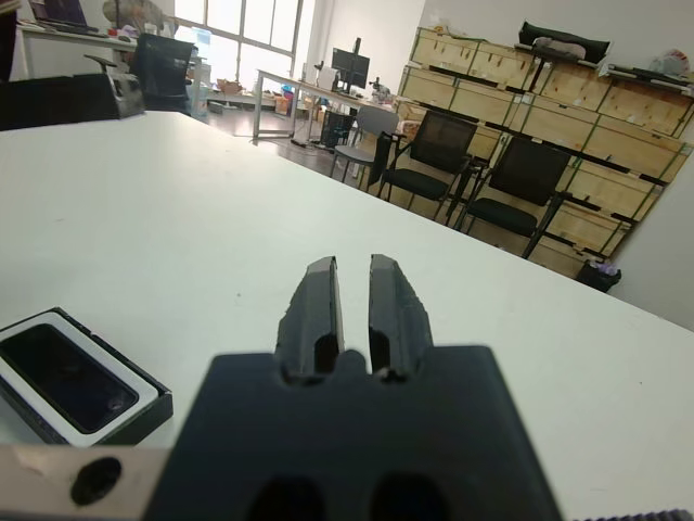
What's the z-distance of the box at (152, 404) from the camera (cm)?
17.0

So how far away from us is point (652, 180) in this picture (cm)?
199.7

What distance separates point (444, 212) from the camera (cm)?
265.7

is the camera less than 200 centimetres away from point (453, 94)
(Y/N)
N.

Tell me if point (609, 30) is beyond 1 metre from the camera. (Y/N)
Y.

